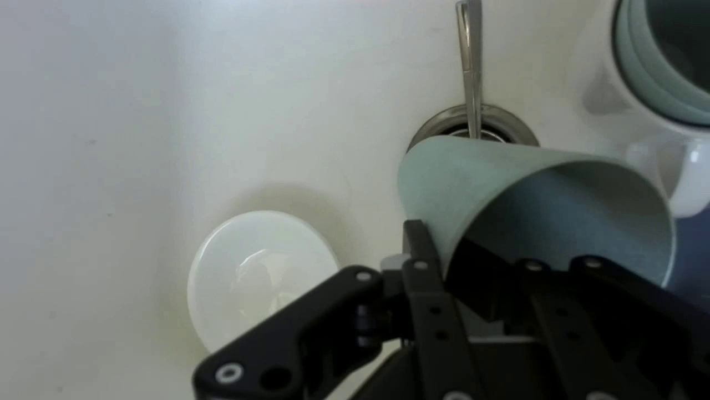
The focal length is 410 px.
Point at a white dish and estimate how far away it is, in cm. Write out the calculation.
Position in the image: (264, 259)
Edges: (188, 307), (311, 227)
Size in the image = sqrt((311 - 188)**2 + (307 - 227)**2) = 147 px
Physical size ~ 12.9 cm
Depth = focal length * physical size / size in the image = 410 * 12.9 / 147 = 36.0 cm
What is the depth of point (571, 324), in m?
0.093
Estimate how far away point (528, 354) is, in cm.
8.8
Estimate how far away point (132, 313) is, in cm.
33.7
